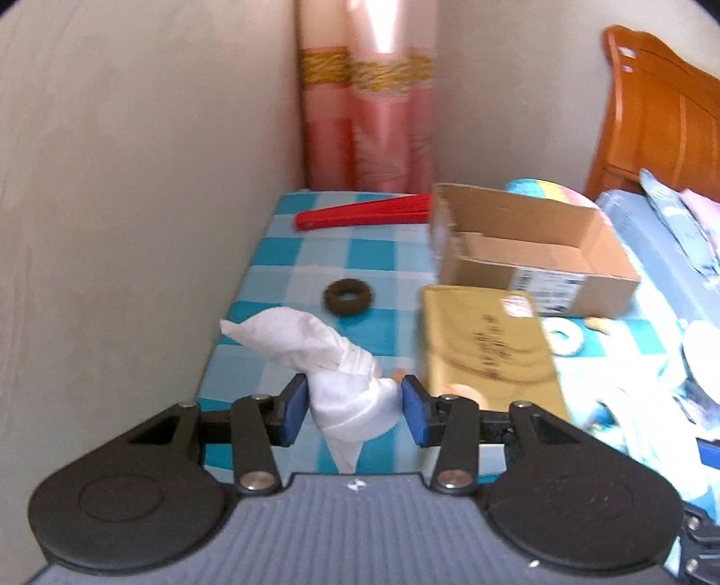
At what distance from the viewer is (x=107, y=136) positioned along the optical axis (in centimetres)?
12.6

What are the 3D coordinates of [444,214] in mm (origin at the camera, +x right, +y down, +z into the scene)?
(85, -86, 310)

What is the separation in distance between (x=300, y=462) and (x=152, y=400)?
0.370 ft

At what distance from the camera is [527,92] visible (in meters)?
0.859

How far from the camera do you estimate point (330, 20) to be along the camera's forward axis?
39.7cm

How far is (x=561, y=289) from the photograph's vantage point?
27.6 centimetres

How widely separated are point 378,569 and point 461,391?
16.2 cm

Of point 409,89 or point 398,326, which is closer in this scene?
point 398,326

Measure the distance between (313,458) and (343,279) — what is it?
17.5cm

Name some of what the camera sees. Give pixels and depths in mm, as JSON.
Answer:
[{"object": "crumpled white tissue", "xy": [333, 360], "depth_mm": 140}, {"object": "red folded fan", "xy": [360, 216], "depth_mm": 417}, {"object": "blue-checked tablecloth", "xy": [279, 257], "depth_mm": 378}, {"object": "brown scrunchie", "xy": [347, 297], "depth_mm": 325}]

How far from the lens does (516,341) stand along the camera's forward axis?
0.213m

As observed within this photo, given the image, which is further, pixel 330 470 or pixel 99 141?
pixel 330 470

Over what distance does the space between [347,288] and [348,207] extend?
15.6 cm

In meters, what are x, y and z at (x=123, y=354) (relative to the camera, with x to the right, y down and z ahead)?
(-0.139, 0.031, 0.163)

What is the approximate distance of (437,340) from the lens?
216mm

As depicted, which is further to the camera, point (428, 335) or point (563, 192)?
point (563, 192)

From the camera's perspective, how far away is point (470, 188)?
0.352m

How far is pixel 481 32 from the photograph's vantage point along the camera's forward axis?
0.739 m
